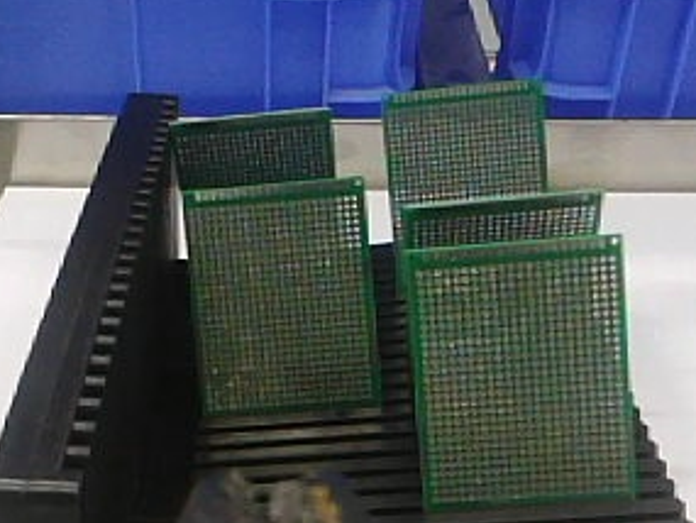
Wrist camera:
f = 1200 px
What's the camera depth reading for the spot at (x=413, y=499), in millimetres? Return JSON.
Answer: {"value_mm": 354}
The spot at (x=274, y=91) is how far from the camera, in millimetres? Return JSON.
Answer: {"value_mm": 589}
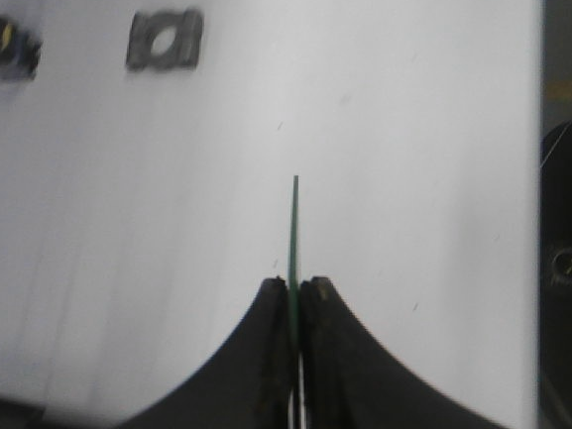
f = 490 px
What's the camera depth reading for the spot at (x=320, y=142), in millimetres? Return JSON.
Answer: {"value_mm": 305}
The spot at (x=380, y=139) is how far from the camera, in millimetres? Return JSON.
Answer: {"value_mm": 295}
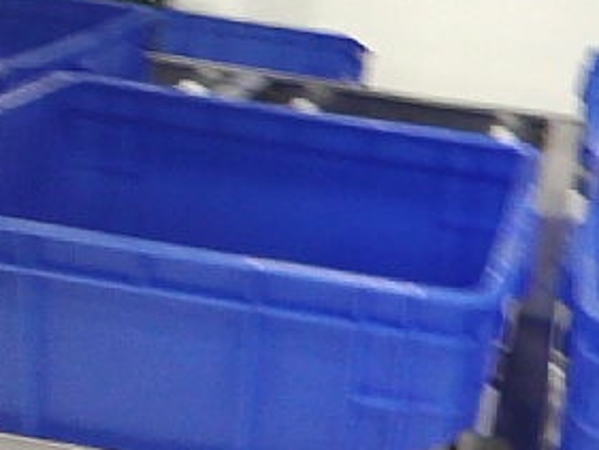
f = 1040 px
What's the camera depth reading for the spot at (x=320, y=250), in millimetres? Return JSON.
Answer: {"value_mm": 892}
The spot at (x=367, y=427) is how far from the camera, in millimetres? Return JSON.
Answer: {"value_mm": 616}
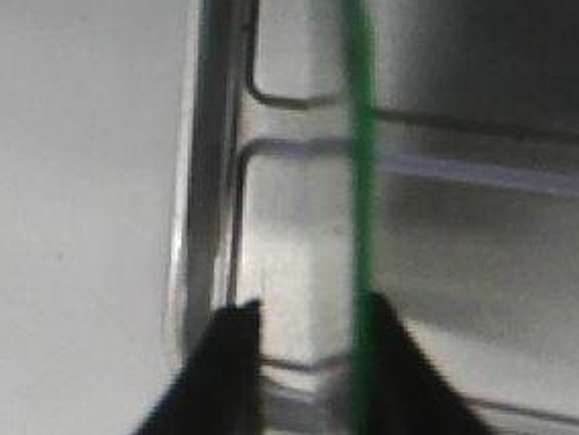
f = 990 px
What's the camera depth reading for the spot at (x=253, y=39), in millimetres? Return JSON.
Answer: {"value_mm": 156}
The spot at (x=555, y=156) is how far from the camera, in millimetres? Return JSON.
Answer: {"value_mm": 148}
